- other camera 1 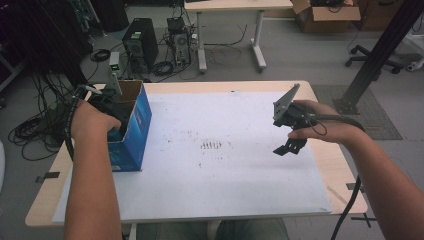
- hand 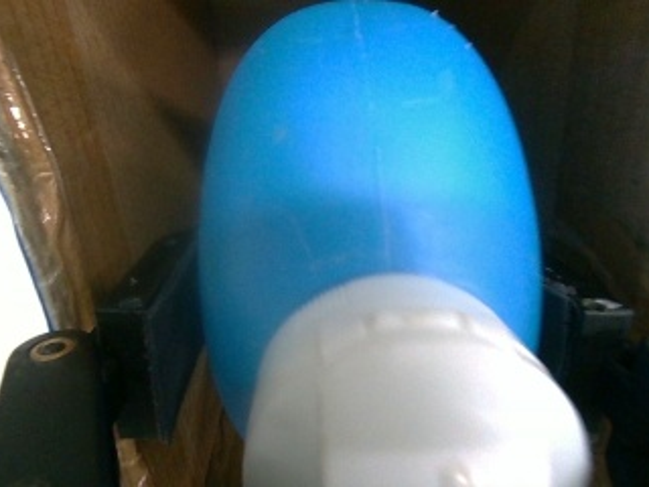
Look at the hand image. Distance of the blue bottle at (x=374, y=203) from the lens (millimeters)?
67

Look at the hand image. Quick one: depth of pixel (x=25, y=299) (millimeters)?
267

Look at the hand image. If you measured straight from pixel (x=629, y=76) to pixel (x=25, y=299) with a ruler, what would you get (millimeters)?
314

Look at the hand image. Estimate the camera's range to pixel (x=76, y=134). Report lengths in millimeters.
73

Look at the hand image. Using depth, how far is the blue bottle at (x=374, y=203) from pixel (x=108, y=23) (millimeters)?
70

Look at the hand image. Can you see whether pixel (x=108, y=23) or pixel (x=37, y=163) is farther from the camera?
pixel (x=108, y=23)

